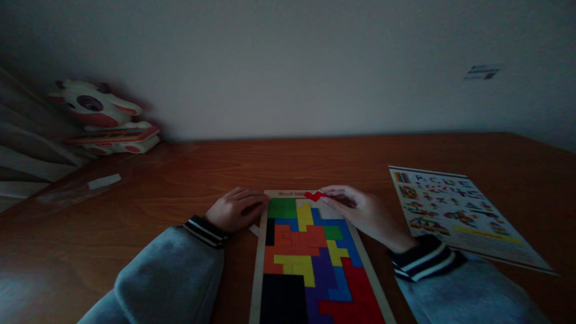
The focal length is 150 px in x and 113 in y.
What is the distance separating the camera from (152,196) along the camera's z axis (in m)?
0.367

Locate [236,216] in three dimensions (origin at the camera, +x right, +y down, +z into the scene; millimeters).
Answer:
(-92, 127, 270)

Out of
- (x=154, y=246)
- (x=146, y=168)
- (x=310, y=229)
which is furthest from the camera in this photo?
(x=146, y=168)

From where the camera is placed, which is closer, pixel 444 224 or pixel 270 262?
pixel 270 262

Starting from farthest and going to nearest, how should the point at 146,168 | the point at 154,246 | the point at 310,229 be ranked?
the point at 146,168
the point at 310,229
the point at 154,246

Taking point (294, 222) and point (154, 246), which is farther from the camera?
point (294, 222)

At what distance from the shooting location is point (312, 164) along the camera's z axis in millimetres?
452

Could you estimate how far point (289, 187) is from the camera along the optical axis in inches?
15.27

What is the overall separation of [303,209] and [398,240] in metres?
0.155

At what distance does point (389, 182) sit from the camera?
0.415 meters

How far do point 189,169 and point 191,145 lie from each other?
0.169 meters

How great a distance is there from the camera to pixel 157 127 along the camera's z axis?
0.522 m

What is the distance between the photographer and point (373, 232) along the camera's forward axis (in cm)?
25.7

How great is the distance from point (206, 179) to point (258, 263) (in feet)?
0.932

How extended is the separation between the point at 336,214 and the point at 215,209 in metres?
0.236

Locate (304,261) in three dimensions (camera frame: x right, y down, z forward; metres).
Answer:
(0.023, 0.208, 0.259)

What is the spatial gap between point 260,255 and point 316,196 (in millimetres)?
167

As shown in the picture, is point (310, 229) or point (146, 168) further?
point (146, 168)

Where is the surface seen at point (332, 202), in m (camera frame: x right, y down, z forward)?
(0.081, 0.101, 0.307)

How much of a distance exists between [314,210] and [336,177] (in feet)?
0.454

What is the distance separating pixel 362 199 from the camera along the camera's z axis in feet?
0.915

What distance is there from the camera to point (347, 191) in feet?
0.992

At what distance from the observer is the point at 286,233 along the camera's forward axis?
0.293m
